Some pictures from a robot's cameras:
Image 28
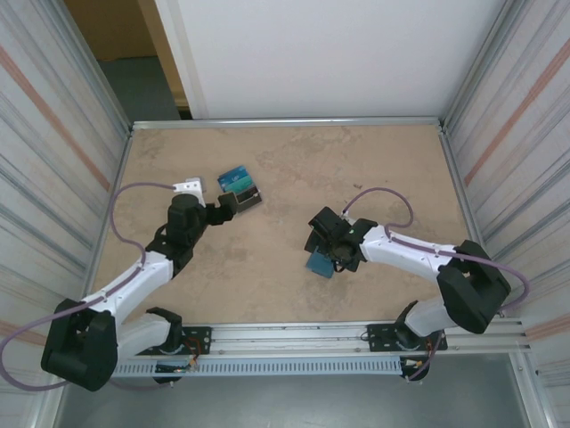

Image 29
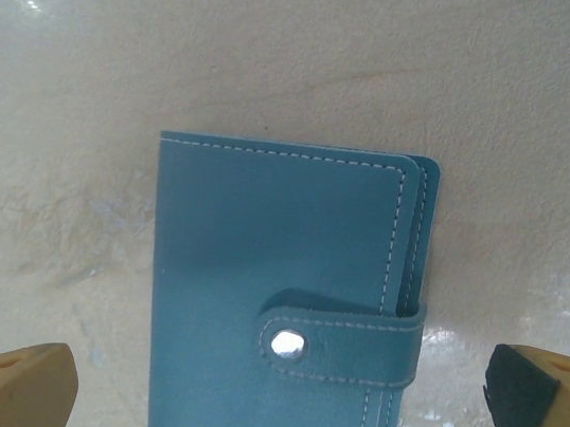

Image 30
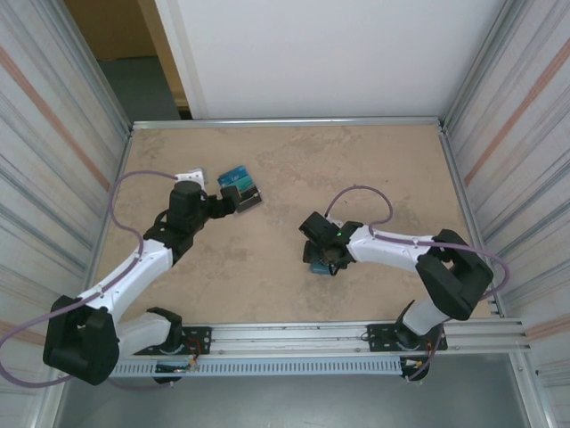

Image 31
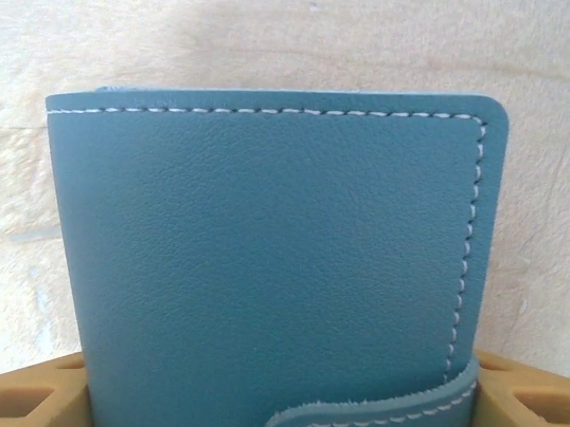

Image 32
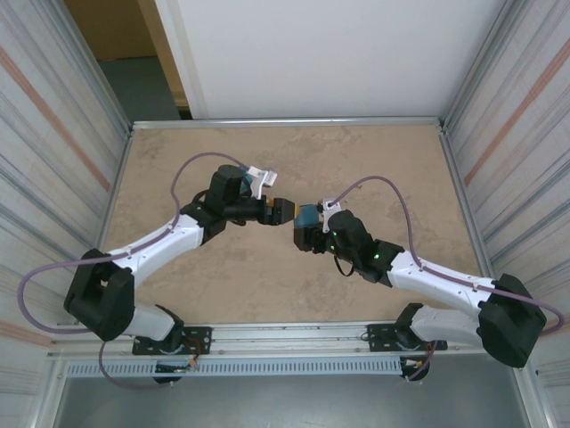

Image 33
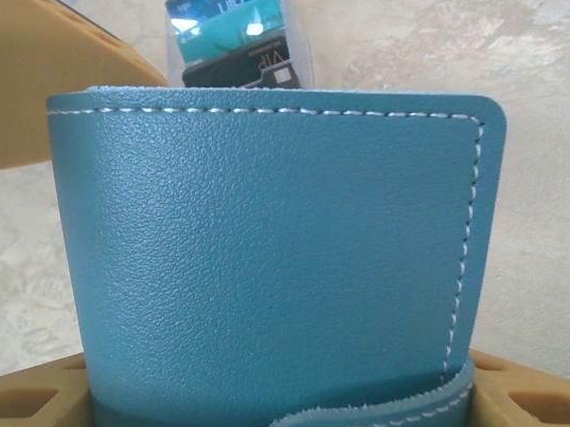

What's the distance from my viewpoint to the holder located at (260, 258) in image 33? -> Close to 6.0 cm.
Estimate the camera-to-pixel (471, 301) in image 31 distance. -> Depth: 6.4 cm.
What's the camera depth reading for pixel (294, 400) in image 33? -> Around 6.3 cm.
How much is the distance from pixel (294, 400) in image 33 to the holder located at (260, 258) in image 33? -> Roughly 2.3 cm in a straight line.
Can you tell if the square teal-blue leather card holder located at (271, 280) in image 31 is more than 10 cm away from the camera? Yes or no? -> No.
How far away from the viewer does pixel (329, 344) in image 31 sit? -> 6.3 cm.
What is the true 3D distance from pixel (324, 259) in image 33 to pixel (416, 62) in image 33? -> 28.4 cm or so.
